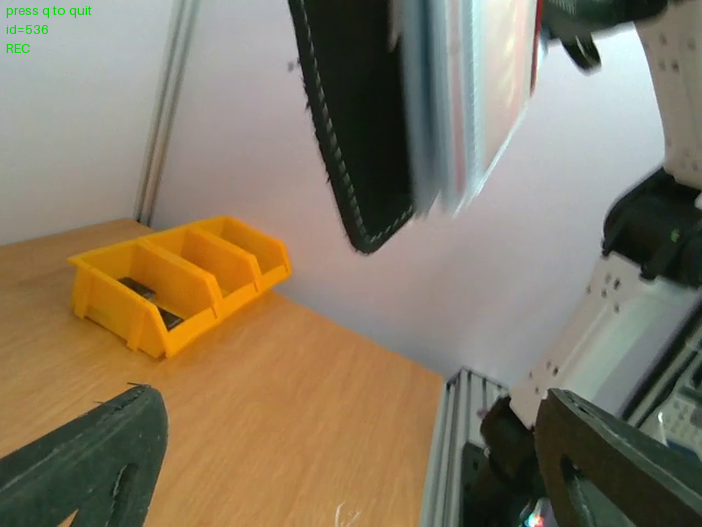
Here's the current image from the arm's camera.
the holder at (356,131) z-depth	8.6 cm
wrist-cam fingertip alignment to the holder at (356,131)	right: 0.1 cm, up: 5.8 cm
